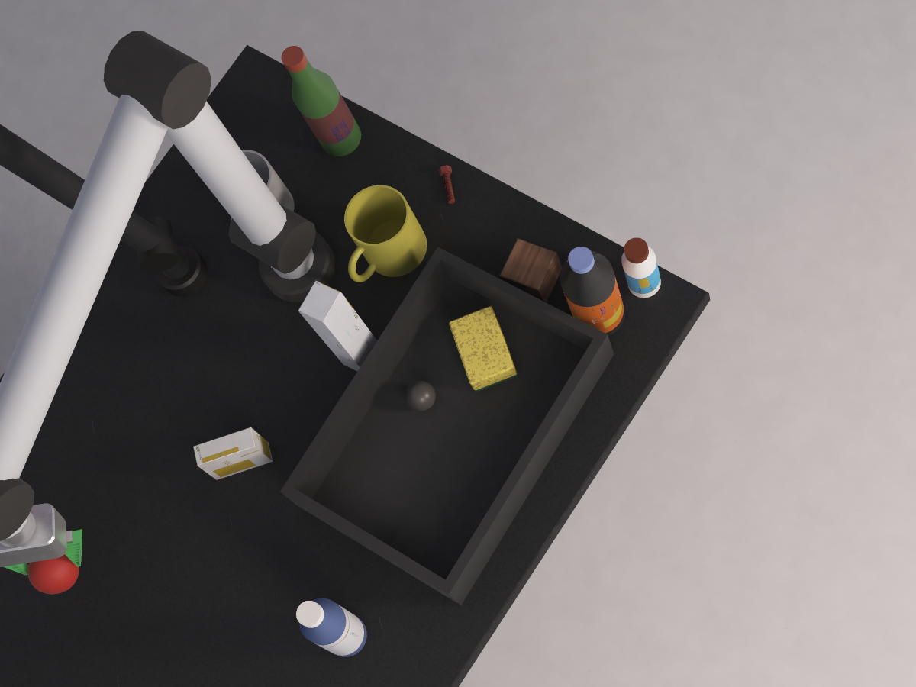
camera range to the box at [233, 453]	2.0 m
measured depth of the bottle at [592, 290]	1.9 m
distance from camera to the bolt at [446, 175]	2.1 m
